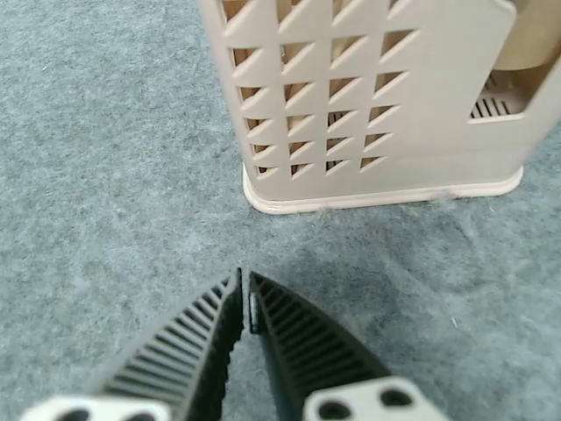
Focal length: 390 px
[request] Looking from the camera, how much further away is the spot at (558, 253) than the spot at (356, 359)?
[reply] 76 millimetres behind.
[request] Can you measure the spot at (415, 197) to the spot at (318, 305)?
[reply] Best guess: 65 millimetres.
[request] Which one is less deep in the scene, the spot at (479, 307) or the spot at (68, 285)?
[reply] It's the spot at (479, 307).
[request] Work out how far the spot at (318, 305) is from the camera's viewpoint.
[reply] Its depth is about 167 millimetres.
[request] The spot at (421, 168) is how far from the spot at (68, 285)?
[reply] Straight line: 166 millimetres.
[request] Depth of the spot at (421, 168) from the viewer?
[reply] Somewhere near 162 millimetres.
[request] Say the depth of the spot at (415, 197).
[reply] Its depth is about 178 millimetres.
